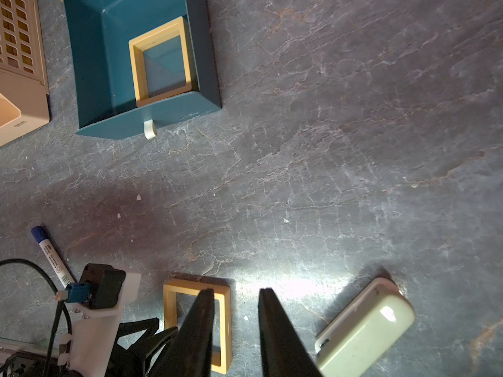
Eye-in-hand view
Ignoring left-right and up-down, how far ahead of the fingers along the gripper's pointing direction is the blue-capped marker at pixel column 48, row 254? The blue-capped marker at pixel column 48, row 254: 223 mm.
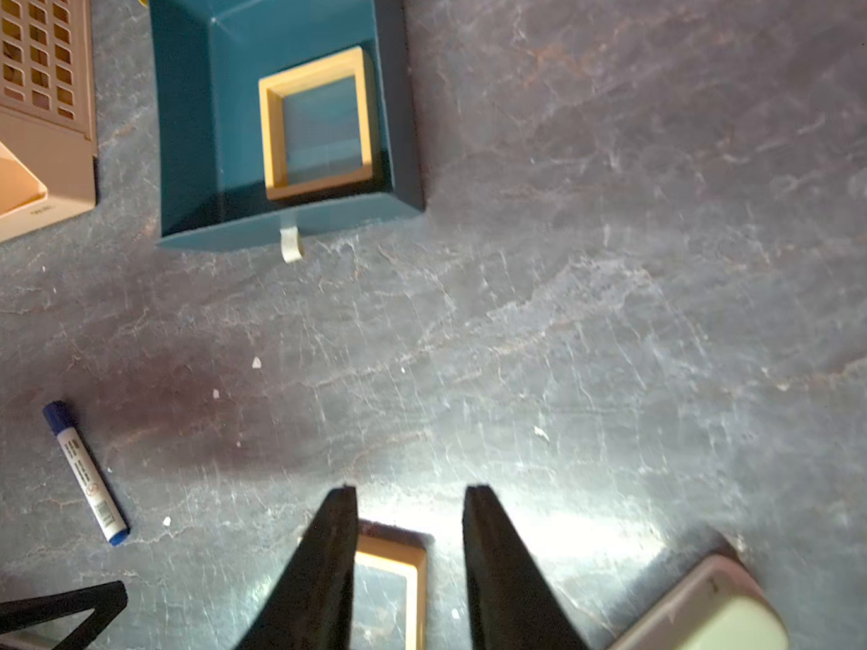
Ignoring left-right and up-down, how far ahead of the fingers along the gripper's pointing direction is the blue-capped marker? The blue-capped marker: 205 mm.
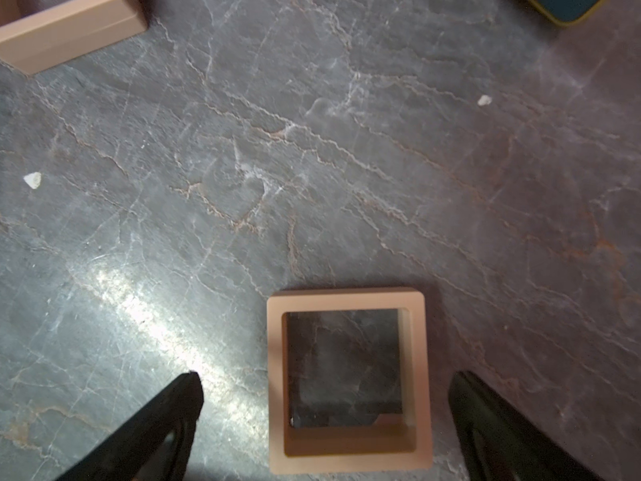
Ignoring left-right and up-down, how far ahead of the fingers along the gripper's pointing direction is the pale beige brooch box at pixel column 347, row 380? The pale beige brooch box at pixel column 347, row 380: 27 mm.
